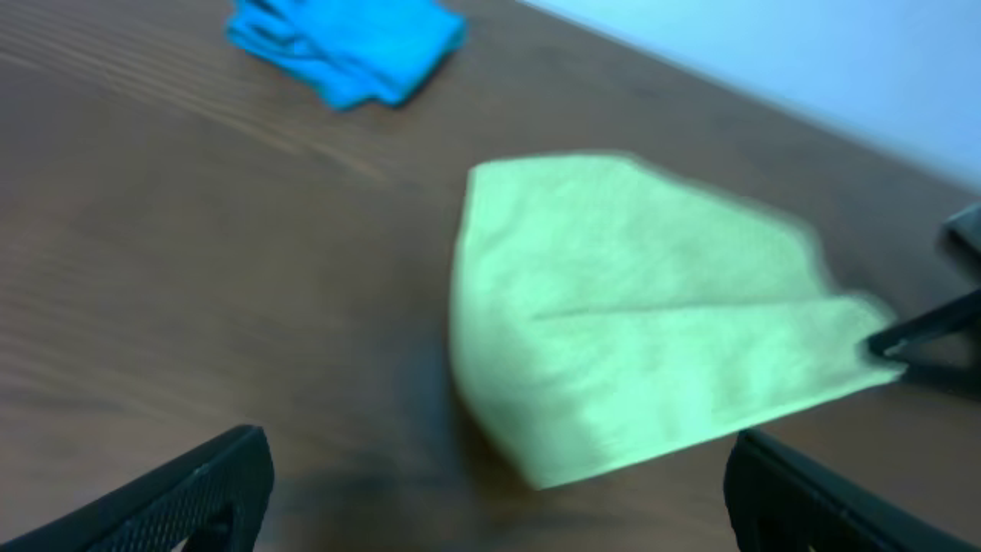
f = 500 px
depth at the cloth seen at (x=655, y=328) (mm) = 319
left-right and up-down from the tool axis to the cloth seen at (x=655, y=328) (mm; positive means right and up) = (+103, -98)
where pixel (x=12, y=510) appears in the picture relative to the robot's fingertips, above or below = below
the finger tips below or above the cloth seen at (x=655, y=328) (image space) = below
